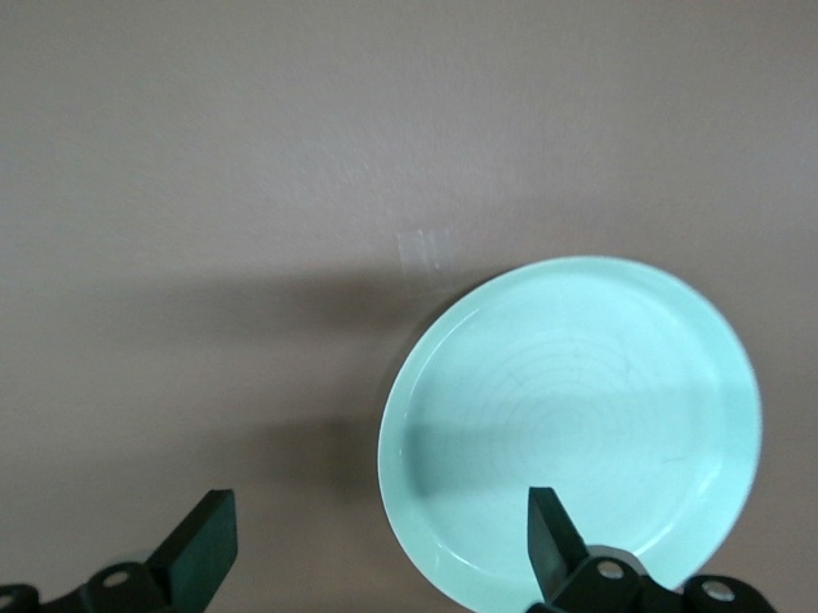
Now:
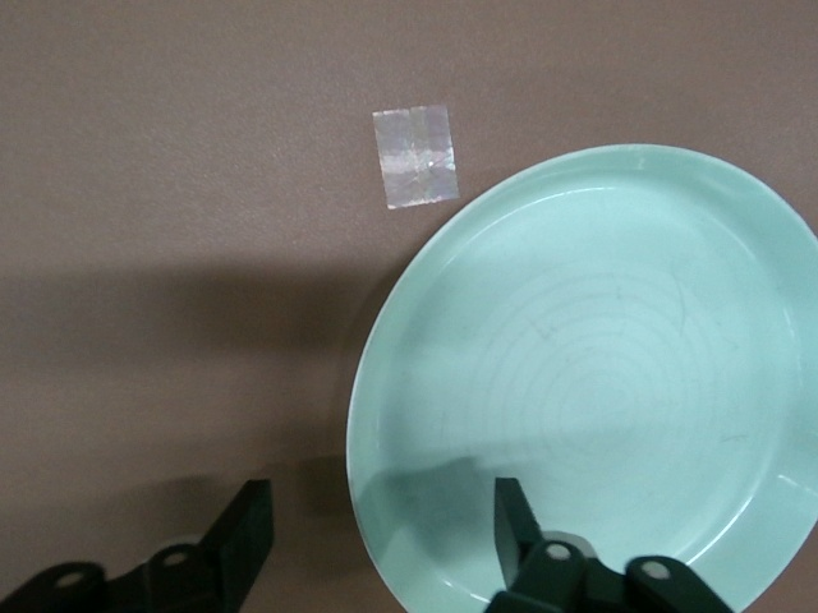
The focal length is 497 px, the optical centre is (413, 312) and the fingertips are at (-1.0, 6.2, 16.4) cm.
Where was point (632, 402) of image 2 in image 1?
[588, 432]
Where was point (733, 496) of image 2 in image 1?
[673, 503]
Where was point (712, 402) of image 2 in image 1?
[653, 433]
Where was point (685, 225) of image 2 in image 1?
[627, 305]
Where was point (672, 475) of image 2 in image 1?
[621, 481]
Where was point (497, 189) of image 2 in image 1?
[482, 283]
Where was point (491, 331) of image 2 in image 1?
[480, 376]
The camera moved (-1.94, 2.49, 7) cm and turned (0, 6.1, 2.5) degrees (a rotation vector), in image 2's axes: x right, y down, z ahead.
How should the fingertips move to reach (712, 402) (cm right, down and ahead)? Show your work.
Match in image 1: (653, 433)
Lens distortion: small
Corrected for the turn = (653, 433) rotated by (0, -6.1, -2.5) degrees = (595, 419)
Disparity in x = 595 - 712 = -117 px
Pixels from centre = 595 - 413 = 182 px
Depth = (focal length * move right - pixels from centre * move ahead) / disparity = (497 * (-1.94) - 182 * 7) / (-117) = (-964.18 - 1274) / (-117) = -2238.18 / (-117) = 19.1 cm
Right of the camera = (x - centre x) * depth / focal length = (712 - 413) * 19.1 / 497 = 11.5 cm
Down from the camera = (y - centre y) * depth / focal length = (402 - 312) * 19.1 / 497 = 3.5 cm
Offset = (right, down, depth) - fingertips = (11.5, 3.5, 19.1) - (-1.0, 6.2, 16.4) = (12.5, -2.7, 2.7) cm
If I closed now, would that point be between the fingertips? no
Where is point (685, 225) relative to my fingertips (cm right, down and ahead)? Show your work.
Match in image 1: (627, 305)
Lens distortion: small
Corrected for the turn = (627, 305) rotated by (0, -6.1, -2.5) degrees = (566, 297)
Disparity in x = 566 - 685 = -119 px
Pixels from centre = 566 - 413 = 153 px
Depth = (focal length * move right - pixels from centre * move ahead) / disparity = (497 * (-1.94) - 153 * 7) / (-119) = (-964.18 - 1071) / (-119) = -2035.18 / (-119) = 17.1 cm
Right of the camera = (x - centre x) * depth / focal length = (685 - 413) * 17.1 / 497 = 9.4 cm
Down from the camera = (y - centre y) * depth / focal length = (225 - 312) * 17.1 / 497 = -3.0 cm
Offset = (right, down, depth) - fingertips = (9.4, -3.0, 17.1) - (-1.0, 6.2, 16.4) = (10.4, -9.2, 0.7) cm
If I closed now, would that point be between the fingertips? no
